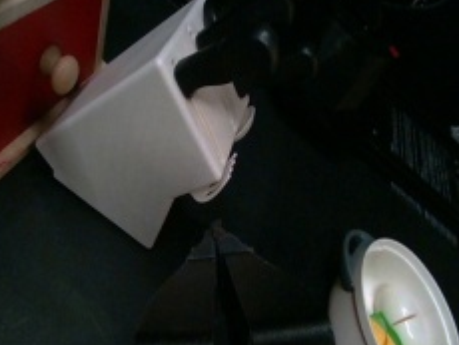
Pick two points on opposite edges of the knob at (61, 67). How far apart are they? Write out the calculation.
True size ≈ 1.9 cm
Edges: (51, 74), (74, 59)
Size in pixels = √((74 − 51)² + (74 − 59)²) = 27 px
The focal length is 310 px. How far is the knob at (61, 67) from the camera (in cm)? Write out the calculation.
Depth = focal length × true size ÷ size in pixels = 310 × 1.9 ÷ 27 = 21.8 cm
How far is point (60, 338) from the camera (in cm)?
21.5
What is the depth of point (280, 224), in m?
0.33
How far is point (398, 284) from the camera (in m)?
0.31
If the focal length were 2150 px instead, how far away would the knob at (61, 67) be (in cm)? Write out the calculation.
Depth = focal length × true size ÷ size in pixels = 2150 × 1.9 ÷ 27 = 151.3 cm
